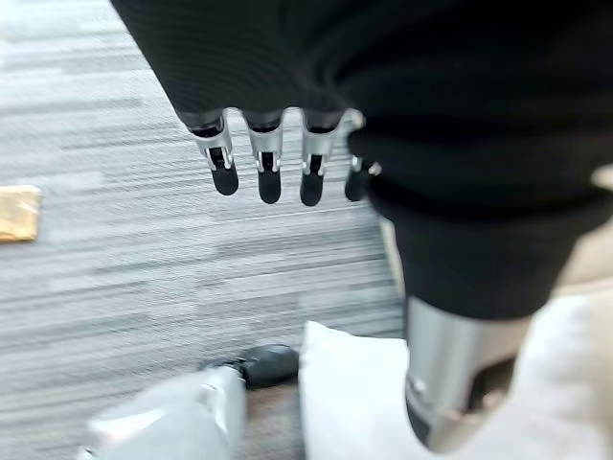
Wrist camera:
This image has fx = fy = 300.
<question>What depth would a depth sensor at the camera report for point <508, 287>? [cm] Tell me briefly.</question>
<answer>It's roughly 5.6 centimetres from the lens.</answer>
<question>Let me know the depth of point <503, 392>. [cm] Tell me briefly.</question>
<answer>Depth: 7.9 centimetres.</answer>
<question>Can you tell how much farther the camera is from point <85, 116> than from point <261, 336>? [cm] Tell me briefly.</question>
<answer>My estimate is 9.1 centimetres.</answer>
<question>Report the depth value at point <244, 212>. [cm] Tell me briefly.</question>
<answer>I'd say 65.6 centimetres.</answer>
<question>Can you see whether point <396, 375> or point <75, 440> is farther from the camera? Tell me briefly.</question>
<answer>Point <75, 440>, by depth.</answer>
